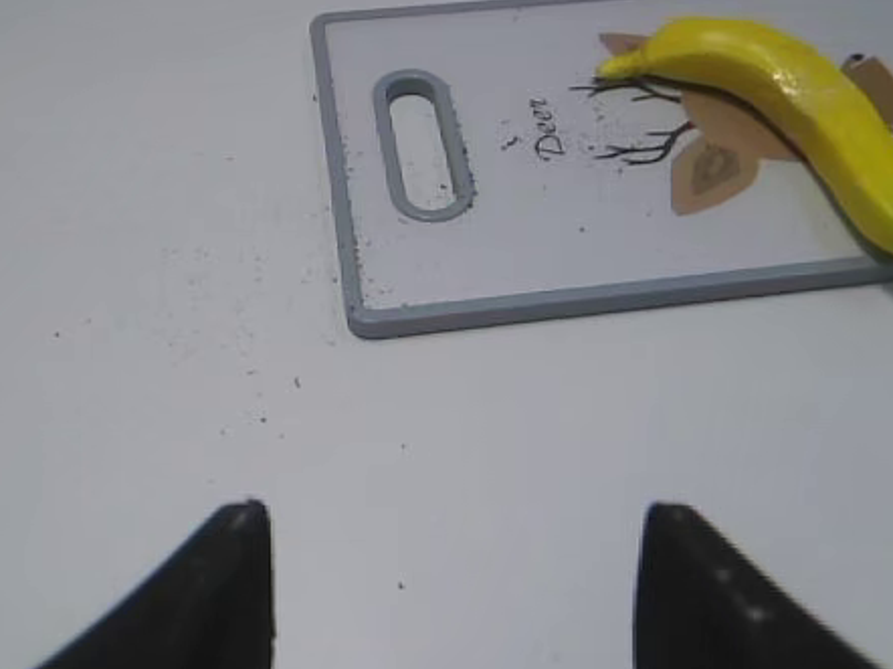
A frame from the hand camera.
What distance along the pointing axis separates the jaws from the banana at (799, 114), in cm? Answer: 38 centimetres more.
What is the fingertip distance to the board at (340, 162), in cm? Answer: The board at (340, 162) is 38 centimetres away.
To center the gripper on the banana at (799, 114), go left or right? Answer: My answer: right.
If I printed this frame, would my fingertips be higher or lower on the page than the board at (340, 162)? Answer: The fingertips are lower in the frame.
